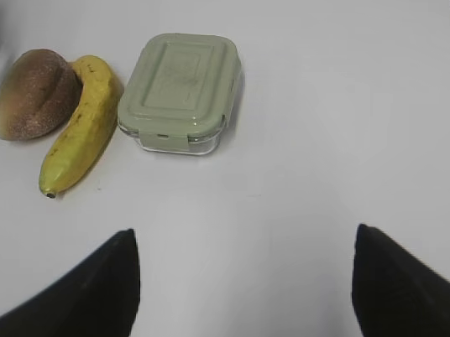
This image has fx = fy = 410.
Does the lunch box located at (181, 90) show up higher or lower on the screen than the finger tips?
higher
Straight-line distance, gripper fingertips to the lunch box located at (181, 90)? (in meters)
0.307 m
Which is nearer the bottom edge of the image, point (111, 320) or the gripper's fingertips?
point (111, 320)
